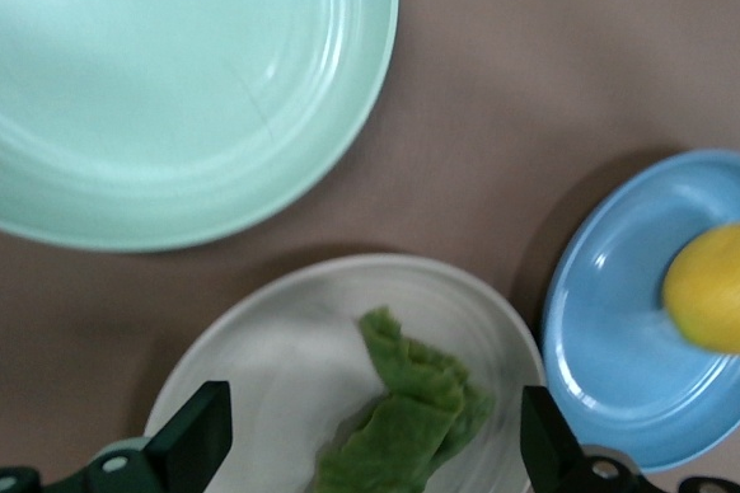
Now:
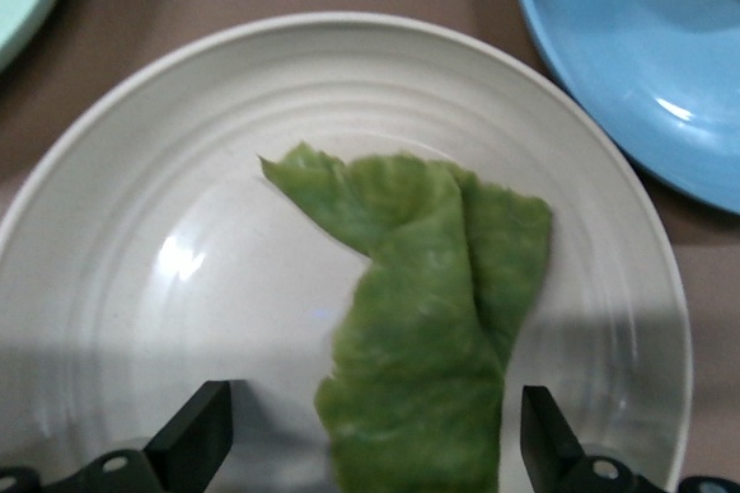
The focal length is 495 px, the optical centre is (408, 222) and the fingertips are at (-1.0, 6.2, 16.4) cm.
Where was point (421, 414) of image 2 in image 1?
[376, 490]
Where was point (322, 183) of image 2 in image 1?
[389, 348]
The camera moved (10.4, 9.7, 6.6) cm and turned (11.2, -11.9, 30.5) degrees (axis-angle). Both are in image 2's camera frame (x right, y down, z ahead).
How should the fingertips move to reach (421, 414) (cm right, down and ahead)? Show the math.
In image 1: (376, 490)
Lens distortion: small
Without the rotation = (376, 490) rotated by (-11.2, 11.9, -30.5) degrees = (674, 587)
Disparity in x = 674 - 421 = 253 px
Pixels from centre = 674 - 408 = 266 px
Depth = (focal length × move right - pixels from centre × move ahead) / disparity = (495 × 10.4 - 266 × 6.6) / 253 = (5148 - 1755.6) / 253 = 3392.4 / 253 = 13.4 cm
Right of the camera = (x - centre x) × depth / focal length = (421 - 408) × 13.4 / 495 = 0.4 cm
Down from the camera = (y - centre y) × depth / focal length = (414 - 222) × 13.4 / 495 = 5.2 cm
From the fingertips = (right, down, depth) - fingertips = (0.4, 5.2, 13.4) - (-1.0, 6.2, 16.4) = (1.4, -1.0, -3.0) cm
Between the fingers? maybe
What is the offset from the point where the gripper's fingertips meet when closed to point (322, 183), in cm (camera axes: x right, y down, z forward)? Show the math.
In image 1: (389, 348)
Lens distortion: small
Without the rotation = (389, 348) rotated by (-11.2, 11.9, -30.5) degrees = (592, 421)
Disparity in x = 592 - 322 = 270 px
Pixels from centre = 592 - 408 = 184 px
Depth = (focal length × move right - pixels from centre × move ahead) / disparity = (495 × 10.4 - 184 × 6.6) / 270 = (5148 - 1214.4) / 270 = 3933.6 / 270 = 14.6 cm
Right of the camera = (x - centre x) × depth / focal length = (322 - 408) × 14.6 / 495 = -2.5 cm
Down from the camera = (y - centre y) × depth / focal length = (183 - 222) × 14.6 / 495 = -1.2 cm
From the fingertips = (right, down, depth) - fingertips = (-2.5, -1.2, 14.6) - (-1.0, 6.2, 16.4) = (-1.5, -7.4, -1.8) cm
Between the fingers? no
